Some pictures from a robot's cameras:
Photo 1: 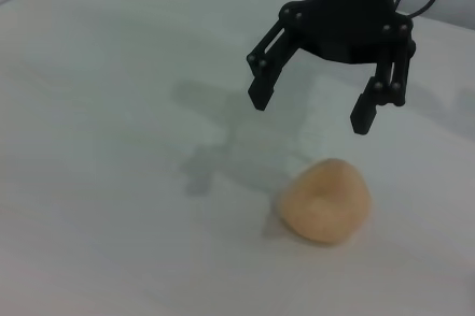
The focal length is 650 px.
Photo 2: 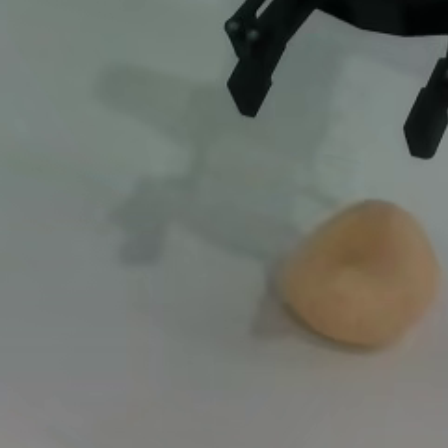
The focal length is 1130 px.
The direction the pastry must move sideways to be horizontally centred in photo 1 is left.
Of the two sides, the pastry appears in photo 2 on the right.
